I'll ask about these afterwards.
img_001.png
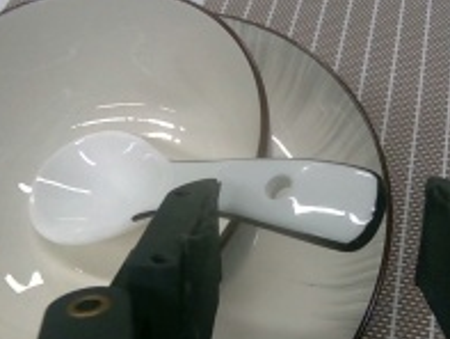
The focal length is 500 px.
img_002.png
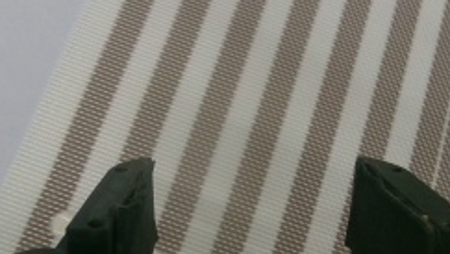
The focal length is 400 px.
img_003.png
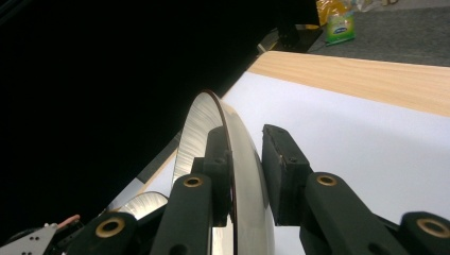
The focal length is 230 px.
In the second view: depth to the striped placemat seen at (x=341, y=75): 17.7 centimetres.
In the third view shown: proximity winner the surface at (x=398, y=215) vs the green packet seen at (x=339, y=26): The surface at (x=398, y=215).
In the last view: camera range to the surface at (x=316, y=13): 144.9 centimetres.
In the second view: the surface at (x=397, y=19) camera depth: 18.8 centimetres.
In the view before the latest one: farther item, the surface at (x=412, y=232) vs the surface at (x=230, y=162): The surface at (x=230, y=162).
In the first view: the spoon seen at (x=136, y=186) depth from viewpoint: 16.0 centimetres.
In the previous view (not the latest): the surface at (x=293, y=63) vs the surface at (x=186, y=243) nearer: The surface at (x=186, y=243).
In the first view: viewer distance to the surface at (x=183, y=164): 12.7 centimetres.
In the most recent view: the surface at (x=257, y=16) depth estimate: 110.8 centimetres.
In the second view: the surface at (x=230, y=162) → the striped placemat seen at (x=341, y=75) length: 6.2 centimetres.
